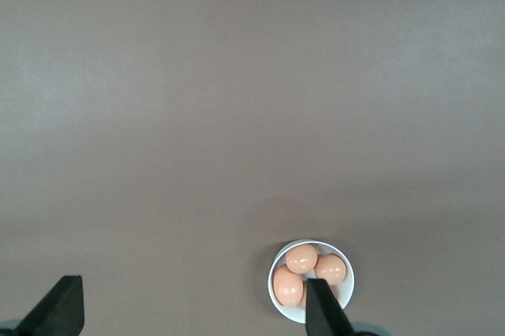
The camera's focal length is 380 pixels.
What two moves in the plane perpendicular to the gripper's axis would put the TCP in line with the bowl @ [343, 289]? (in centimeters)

Aligning the claw with the bowl @ [343, 289] in gripper coordinates takes 18.3 centimeters to the right and 17.9 centimeters down.

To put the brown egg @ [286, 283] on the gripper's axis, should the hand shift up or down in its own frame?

For pointing at the brown egg @ [286, 283], the required vertical shift in the gripper's frame is down.

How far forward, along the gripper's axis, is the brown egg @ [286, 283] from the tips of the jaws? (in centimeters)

The forward offset of the brown egg @ [286, 283] from the gripper's fingertips along the approach axis is 34.0 centimeters.

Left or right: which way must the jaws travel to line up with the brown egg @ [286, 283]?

To reach the brown egg @ [286, 283], the hand has to go right.

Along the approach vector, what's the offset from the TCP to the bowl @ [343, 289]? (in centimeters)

Moving straight along its axis, the tool tip reaches the level of the bowl @ [343, 289] after 34.4 centimeters.

